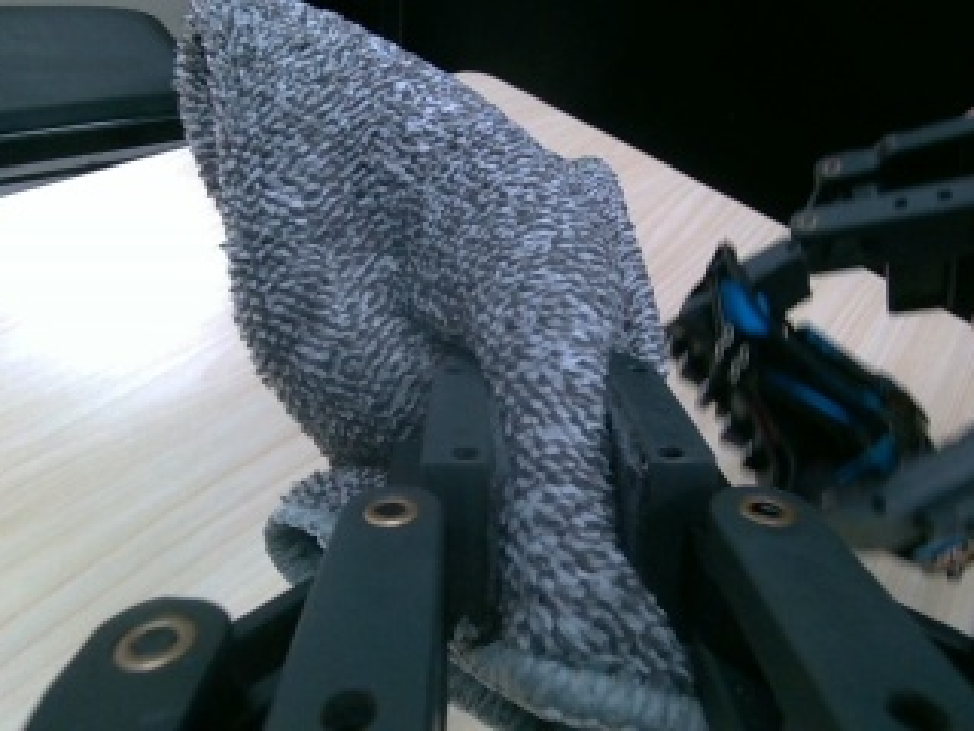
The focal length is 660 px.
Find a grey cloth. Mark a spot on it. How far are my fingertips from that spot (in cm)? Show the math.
Where the fingertips would meet: pixel (534, 409), depth ~ 11.4 cm
Grey cloth: pixel (427, 239), depth ~ 10.8 cm
Ahead = object depth - fingertip depth = 10.8 - 11.4 = -0.6 cm
Right of the fingertips ~ -1.8 cm
Down from the fingertips ~ -2.8 cm
Straight-line distance = sqrt(ahead**2 + right**2 + down**2) = sqrt((-0.6)**2 + (-1.8)**2 + (-2.8)**2) = 3.4 cm
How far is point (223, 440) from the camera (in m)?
0.270
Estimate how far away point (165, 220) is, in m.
0.363
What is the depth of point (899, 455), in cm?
15.1
